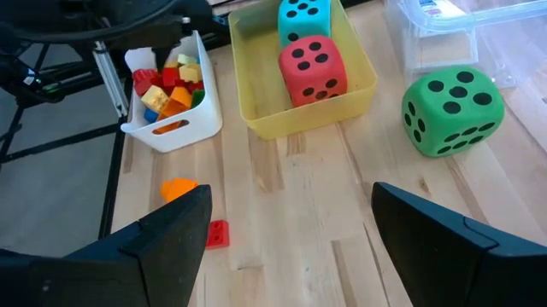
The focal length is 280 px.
(1) Say whether the green die @ (453, 101) is less than 14 cm from the pincer tips.
Solution: No
(2) Move the end effector until it points at the teal die @ (304, 14) — how far in each direction, sideways and vertical?
Solution: 3.8 cm right, then 10.5 cm up
(3) Does the yellow plastic block @ (155, 98) lie left or right of the jaws?
Solution: Left
(4) Would the yellow tray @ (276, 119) remain out ahead of the end effector after it moves 44 cm forward?
Solution: No
(5) Is the pointing axis of your fingers within 2 cm of the yellow tray?
Solution: No
